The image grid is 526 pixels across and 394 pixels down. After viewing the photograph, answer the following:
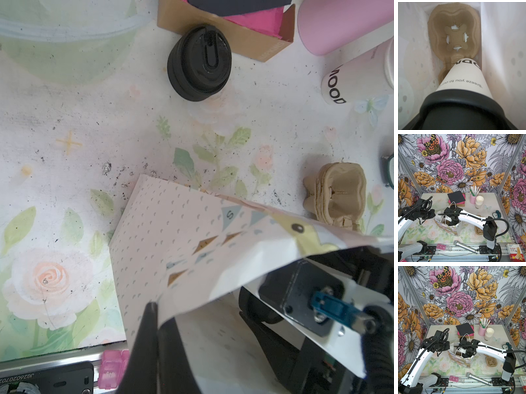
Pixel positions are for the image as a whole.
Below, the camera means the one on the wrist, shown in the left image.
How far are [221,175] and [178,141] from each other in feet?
0.305

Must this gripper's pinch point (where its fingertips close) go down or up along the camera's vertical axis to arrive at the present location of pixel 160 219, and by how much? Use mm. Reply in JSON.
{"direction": "up", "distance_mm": 30}

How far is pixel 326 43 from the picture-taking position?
1.481 ft

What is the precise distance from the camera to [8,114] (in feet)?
0.775

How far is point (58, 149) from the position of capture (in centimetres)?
26.5

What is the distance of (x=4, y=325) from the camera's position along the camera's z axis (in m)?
0.246

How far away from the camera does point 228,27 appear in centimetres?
32.8

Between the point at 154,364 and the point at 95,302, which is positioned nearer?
the point at 154,364

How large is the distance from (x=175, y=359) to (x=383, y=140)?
70.1 cm

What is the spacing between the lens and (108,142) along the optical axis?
11.63 inches

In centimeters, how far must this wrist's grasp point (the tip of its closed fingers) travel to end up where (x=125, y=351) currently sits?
30.4

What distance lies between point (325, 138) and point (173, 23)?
0.368 m

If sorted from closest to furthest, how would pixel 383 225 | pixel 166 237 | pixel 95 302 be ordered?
1. pixel 166 237
2. pixel 95 302
3. pixel 383 225

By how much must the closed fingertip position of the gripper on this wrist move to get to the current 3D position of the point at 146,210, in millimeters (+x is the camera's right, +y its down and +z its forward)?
(-39, -35, 138)

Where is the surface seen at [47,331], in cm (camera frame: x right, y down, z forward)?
(-20.1, 17.0, 27.1)

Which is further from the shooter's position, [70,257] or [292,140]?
[292,140]

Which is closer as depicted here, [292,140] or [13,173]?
[13,173]

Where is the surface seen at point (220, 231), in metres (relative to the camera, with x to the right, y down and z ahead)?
(0.011, 0.016, 0.117)

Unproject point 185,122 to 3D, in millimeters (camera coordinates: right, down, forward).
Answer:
(-21, -111, 350)

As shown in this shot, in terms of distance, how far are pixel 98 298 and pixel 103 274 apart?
33mm

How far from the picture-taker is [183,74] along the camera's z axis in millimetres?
312

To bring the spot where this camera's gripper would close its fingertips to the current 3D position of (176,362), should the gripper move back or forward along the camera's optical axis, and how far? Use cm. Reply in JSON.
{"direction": "back", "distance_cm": 3.0}

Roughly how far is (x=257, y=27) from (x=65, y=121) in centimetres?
31.5

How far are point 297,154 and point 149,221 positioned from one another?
363mm

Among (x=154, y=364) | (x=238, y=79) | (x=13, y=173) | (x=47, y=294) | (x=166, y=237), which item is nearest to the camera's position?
(x=154, y=364)

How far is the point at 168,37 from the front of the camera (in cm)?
33.1

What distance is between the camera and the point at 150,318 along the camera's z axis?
8.1 centimetres
